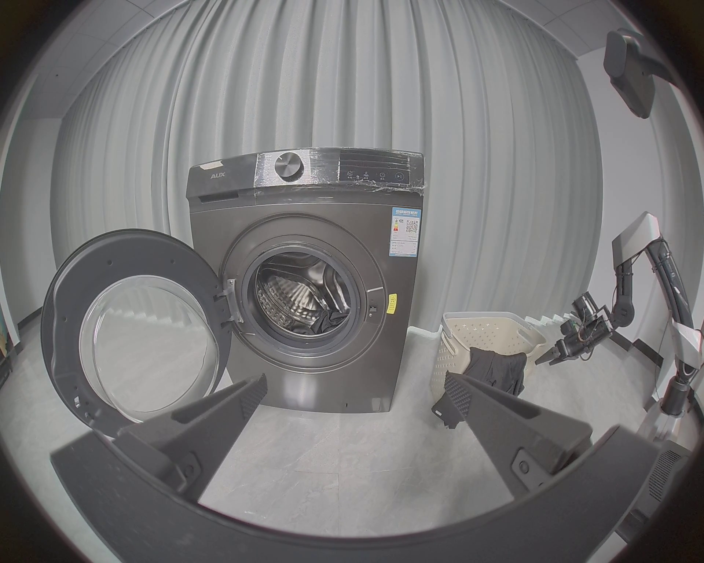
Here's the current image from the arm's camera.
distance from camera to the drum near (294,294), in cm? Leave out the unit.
78.0

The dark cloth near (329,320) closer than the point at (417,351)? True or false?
True.

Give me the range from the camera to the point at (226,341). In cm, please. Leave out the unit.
45.0

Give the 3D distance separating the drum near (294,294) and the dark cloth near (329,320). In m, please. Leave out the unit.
0.197

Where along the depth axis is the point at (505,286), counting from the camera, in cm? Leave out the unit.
109.7

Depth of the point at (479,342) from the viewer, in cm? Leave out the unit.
74.0

